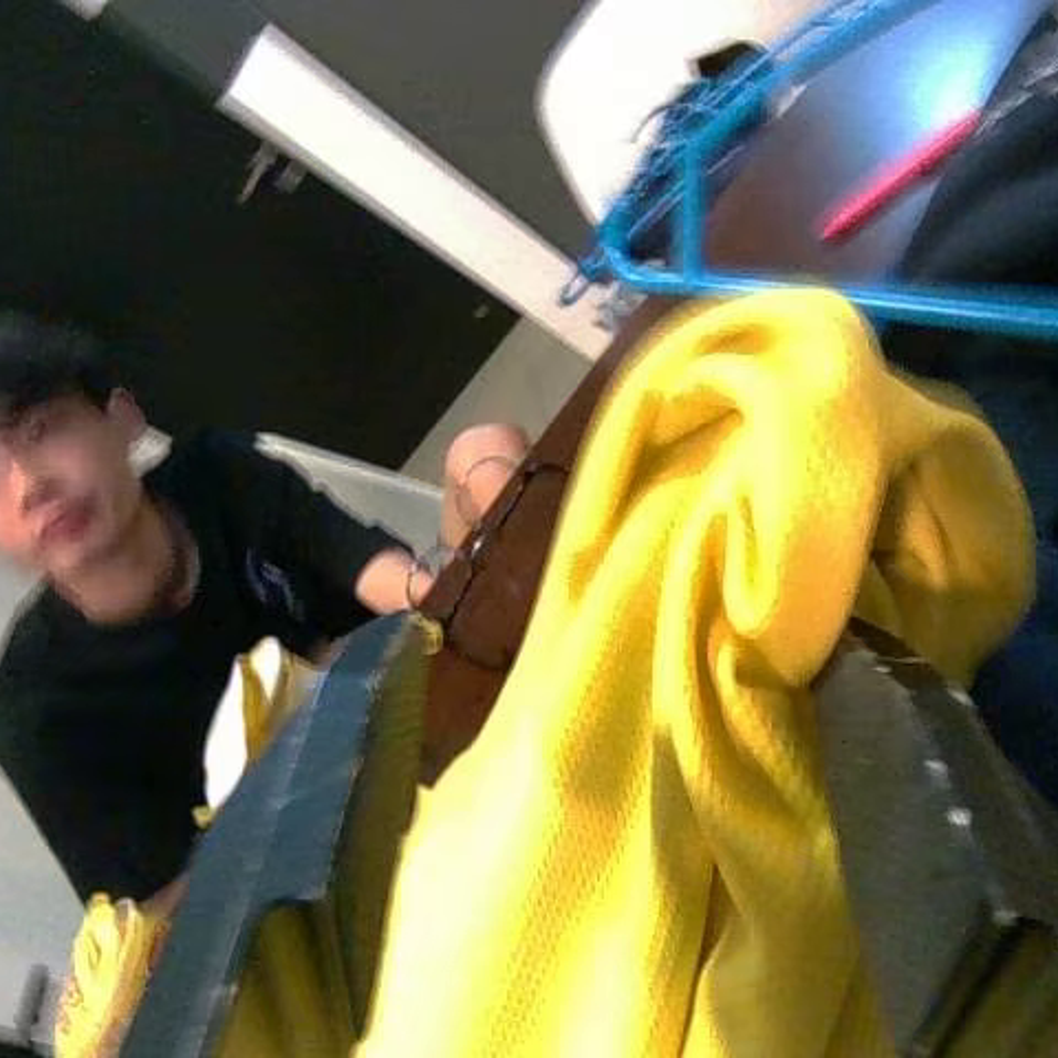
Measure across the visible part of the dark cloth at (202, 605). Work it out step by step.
Physical span: about 43.0 cm
Edges: (38, 827), (298, 476)
Apparent span = sqrt((298 - 38)^2 + (827 - 476)^2) = 437 px
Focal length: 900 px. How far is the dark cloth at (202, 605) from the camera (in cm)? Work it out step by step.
Distance = focal length * physical span / apparent span = 900 * 43.0 / 437 = 88.6 cm
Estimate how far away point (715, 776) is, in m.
0.099
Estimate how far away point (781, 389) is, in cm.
9.5
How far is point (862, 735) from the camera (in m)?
0.091
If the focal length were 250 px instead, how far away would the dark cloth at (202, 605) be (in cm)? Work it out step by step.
Distance = focal length * physical span / apparent span = 250 * 43.0 / 437 = 24.6 cm
